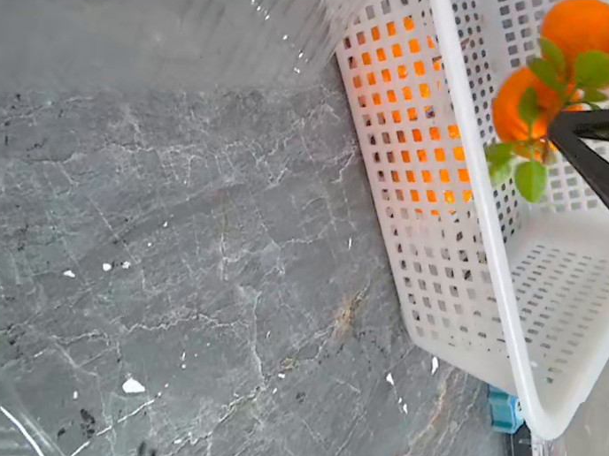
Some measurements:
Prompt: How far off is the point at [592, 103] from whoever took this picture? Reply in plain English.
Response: The camera is 0.319 metres from the point at [592, 103].

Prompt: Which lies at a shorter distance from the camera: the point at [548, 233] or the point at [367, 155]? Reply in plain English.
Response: Looks like the point at [367, 155].

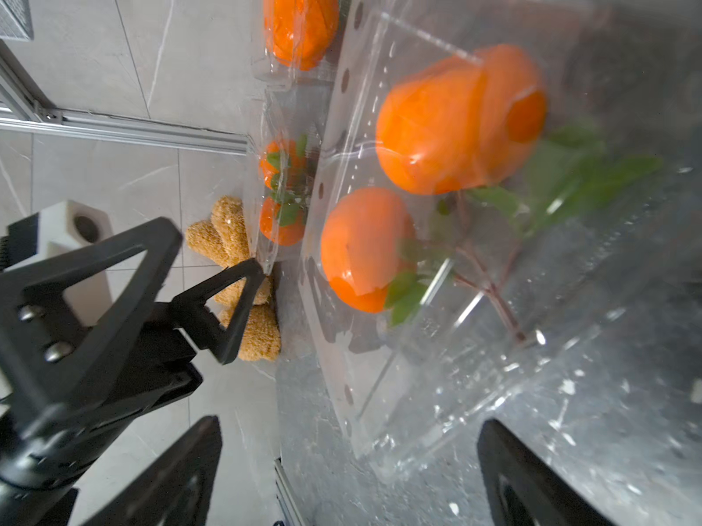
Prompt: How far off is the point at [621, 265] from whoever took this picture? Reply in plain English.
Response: The camera is 0.103 metres from the point at [621, 265].

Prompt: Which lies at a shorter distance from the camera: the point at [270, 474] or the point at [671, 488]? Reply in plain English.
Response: Looks like the point at [671, 488].

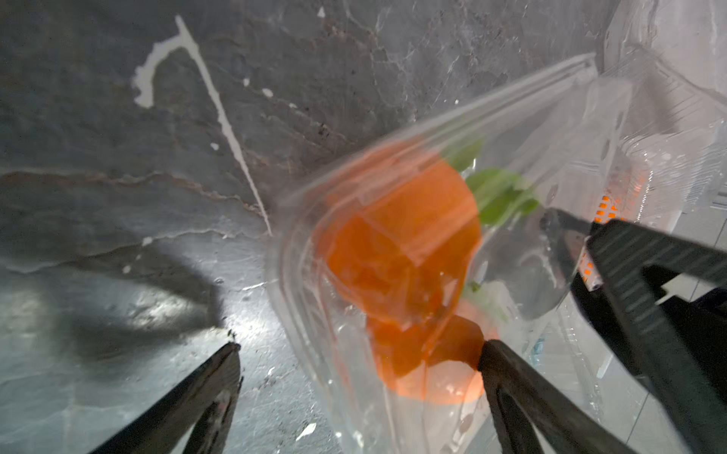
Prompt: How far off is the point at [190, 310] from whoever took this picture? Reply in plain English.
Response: The camera is 0.095 metres from the point at [190, 310].

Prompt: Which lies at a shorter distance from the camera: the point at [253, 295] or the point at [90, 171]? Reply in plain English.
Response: Looks like the point at [90, 171].

